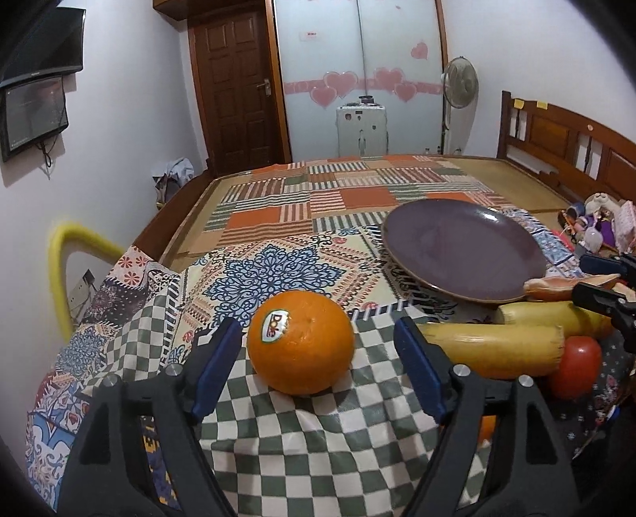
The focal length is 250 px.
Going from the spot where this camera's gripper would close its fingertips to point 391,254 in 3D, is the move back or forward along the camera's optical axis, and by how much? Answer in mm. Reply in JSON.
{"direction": "forward", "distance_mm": 86}

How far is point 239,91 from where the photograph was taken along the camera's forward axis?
203.5 centimetres

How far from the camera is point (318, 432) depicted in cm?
11.4

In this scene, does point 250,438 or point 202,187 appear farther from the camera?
point 202,187

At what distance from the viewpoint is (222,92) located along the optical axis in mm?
2013

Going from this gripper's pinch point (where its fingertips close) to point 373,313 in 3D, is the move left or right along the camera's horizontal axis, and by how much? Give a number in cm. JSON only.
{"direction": "right", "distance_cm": 4.5}

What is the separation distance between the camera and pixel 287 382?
0.120 meters

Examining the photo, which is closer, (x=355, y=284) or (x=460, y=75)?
(x=355, y=284)

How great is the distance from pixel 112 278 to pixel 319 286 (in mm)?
499

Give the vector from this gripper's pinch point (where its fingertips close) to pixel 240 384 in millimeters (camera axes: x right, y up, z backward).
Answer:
(-52, -51, -12)

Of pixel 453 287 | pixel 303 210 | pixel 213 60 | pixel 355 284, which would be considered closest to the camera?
pixel 453 287

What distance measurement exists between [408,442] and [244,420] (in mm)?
104

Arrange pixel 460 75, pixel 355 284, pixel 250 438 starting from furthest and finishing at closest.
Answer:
pixel 460 75, pixel 355 284, pixel 250 438

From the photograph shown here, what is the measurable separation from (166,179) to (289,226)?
4.379 feet

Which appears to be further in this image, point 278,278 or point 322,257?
point 322,257

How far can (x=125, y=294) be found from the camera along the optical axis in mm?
402

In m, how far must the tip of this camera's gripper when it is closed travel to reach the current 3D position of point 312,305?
0.011

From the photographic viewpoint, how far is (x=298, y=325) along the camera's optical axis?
0.126 meters

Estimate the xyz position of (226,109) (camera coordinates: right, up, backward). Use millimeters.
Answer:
(-987, 1582, -2137)

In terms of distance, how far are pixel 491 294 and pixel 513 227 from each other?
140mm

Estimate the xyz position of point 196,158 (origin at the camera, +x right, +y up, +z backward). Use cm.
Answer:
(-133.9, 107.0, -227.3)

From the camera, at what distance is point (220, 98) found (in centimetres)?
204.7

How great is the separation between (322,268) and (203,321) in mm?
129

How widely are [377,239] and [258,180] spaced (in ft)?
3.044

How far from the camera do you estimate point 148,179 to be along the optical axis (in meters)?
1.383

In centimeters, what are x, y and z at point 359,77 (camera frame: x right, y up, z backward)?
(33.9, 149.2, -161.2)

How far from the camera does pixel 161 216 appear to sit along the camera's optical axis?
0.657 m
